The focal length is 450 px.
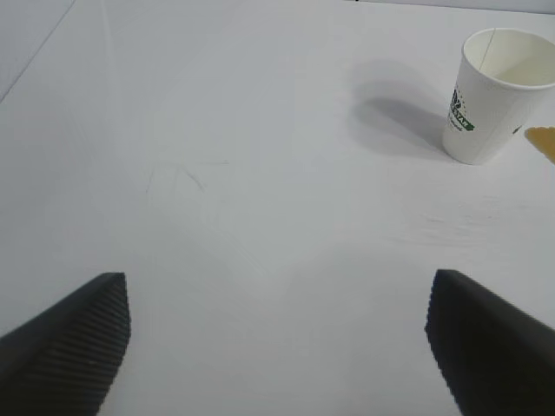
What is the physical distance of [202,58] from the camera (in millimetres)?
583

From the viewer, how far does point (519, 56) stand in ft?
1.407

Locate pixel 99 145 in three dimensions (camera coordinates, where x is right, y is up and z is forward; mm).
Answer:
(-195, 69, 496)

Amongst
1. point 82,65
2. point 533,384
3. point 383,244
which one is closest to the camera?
point 533,384

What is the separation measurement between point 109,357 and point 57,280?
0.329m

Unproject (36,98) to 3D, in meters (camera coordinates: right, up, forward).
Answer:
(-0.288, 0.131, 0.540)

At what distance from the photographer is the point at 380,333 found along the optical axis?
0.373m

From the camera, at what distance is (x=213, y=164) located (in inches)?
18.86

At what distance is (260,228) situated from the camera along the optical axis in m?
0.432

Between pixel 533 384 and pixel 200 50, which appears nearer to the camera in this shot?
pixel 533 384

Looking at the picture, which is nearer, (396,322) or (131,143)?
(396,322)

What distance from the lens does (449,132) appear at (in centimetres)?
46.1

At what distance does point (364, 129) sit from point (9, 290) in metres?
0.384

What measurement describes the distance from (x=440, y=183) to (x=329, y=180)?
0.114 meters

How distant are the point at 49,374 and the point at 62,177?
1.404 feet

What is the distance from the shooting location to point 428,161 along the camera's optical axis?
0.480 meters

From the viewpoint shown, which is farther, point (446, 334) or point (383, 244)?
point (383, 244)

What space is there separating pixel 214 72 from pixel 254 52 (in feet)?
0.214

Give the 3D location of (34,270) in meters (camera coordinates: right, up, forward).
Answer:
(-0.217, -0.056, 0.408)

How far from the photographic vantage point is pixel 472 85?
391 mm

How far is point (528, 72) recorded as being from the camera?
429 millimetres

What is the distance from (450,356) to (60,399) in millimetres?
89

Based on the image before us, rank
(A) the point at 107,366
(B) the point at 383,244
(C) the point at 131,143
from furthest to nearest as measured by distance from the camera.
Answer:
(C) the point at 131,143
(B) the point at 383,244
(A) the point at 107,366
